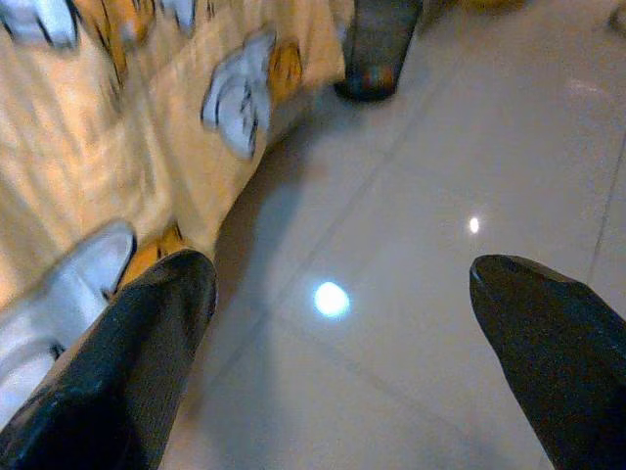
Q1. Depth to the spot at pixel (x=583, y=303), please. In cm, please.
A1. 7.1 cm.

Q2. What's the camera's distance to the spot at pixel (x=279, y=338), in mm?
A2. 763 mm.

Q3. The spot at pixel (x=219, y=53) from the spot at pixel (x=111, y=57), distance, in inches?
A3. 7.4 in.

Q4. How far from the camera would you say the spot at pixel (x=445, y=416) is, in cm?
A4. 68.9 cm.

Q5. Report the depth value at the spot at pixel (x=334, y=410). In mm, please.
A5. 689 mm.

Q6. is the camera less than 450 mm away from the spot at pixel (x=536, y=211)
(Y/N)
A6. N.

